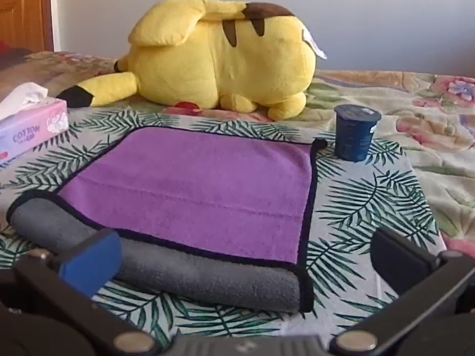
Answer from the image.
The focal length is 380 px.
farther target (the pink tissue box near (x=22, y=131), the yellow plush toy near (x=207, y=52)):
The yellow plush toy
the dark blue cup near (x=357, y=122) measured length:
0.078 meters
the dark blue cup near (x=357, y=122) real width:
0.050 meters
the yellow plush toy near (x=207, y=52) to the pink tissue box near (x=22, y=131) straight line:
0.361 meters
